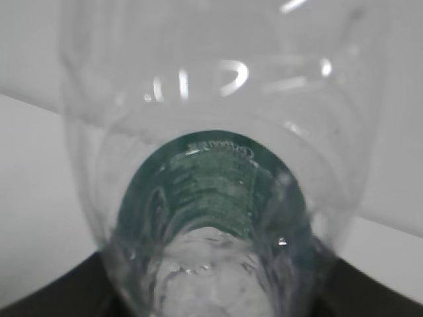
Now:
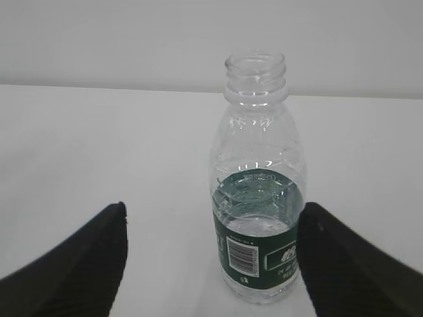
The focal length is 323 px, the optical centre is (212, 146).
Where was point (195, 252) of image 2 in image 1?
out of view
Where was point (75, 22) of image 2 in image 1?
[53, 43]
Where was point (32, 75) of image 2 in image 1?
out of view
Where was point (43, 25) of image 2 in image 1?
[18, 36]
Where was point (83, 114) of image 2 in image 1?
[29, 141]
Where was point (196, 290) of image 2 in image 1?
out of view
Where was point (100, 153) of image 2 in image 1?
[30, 196]
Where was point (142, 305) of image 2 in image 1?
out of view
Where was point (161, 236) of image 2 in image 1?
out of view
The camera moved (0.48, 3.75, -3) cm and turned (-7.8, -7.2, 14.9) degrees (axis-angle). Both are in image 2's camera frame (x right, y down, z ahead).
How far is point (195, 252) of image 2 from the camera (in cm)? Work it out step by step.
In image 1: out of view, so can't triangulate
Depth by eye ~ 27.2 cm
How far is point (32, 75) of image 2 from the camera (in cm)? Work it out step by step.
In image 1: out of view, so can't triangulate
Depth by eye ~ 59.5 cm
